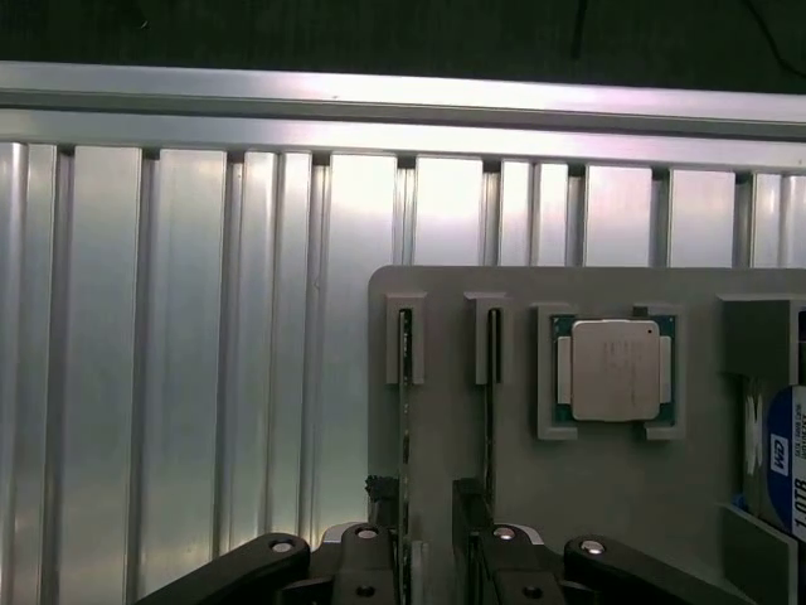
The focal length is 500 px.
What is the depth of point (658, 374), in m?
0.210
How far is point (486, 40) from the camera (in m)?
1.097
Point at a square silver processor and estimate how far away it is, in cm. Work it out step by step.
Position in the image: (613, 352)
Edge pixels: (615, 320), (615, 420)
Span in the image = 420 - 320 = 100 px
Actual span ≈ 4.2 cm
Depth = focal length × actual span / span in the image = 500 × 4.2 / 100 = 21.0 cm
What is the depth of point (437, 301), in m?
0.223
